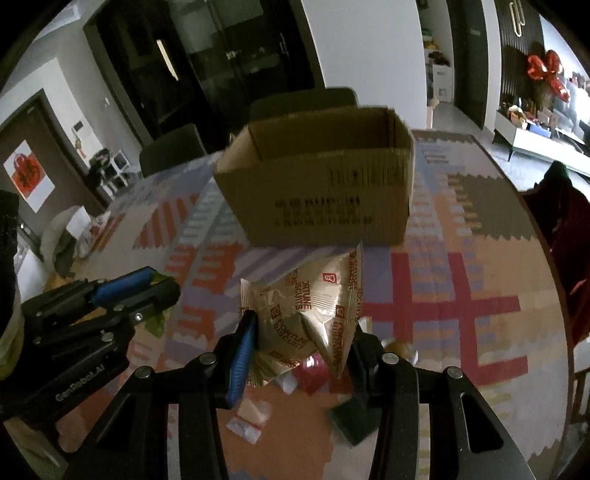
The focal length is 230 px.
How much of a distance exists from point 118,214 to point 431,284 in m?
0.98

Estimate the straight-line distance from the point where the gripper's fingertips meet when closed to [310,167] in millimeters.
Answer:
158

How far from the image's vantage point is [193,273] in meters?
0.37

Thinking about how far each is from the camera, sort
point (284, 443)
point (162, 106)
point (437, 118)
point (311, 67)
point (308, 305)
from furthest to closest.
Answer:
point (437, 118), point (162, 106), point (311, 67), point (284, 443), point (308, 305)

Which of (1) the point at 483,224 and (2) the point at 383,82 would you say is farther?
(2) the point at 383,82

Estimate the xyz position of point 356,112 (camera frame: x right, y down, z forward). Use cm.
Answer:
(8.6, -21.1, 28.3)

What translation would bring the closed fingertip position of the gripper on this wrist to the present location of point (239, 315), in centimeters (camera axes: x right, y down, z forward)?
(-8.3, 4.8, 17.1)

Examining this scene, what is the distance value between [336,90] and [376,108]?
37.4 cm

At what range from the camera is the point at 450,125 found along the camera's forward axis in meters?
1.82

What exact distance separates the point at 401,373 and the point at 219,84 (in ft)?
5.58

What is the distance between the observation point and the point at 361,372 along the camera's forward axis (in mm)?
73

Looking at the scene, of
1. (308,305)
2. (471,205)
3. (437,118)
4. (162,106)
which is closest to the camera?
(308,305)

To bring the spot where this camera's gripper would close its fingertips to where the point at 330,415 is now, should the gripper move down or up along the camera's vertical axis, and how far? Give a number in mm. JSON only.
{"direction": "down", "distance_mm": 137}

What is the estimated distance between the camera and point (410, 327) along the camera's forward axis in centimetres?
23.4

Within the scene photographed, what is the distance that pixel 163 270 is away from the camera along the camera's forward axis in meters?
0.40

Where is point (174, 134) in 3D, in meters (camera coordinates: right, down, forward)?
(-0.502, -0.486, 0.729)

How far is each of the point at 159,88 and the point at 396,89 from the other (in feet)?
6.08

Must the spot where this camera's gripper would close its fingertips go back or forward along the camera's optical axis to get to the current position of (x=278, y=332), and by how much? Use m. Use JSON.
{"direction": "back", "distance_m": 0.029}

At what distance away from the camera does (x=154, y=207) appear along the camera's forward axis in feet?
1.91

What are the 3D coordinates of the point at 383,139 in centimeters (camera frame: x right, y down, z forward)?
(13.3, -18.1, 30.7)

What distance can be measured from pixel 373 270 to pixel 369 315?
63mm

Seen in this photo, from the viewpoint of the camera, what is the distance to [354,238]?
1.000 ft

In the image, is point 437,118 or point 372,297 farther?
point 437,118

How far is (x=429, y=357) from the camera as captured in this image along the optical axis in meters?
0.21

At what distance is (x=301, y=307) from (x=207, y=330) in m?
0.26

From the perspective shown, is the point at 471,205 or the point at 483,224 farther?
the point at 471,205

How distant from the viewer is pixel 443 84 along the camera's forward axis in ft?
6.63
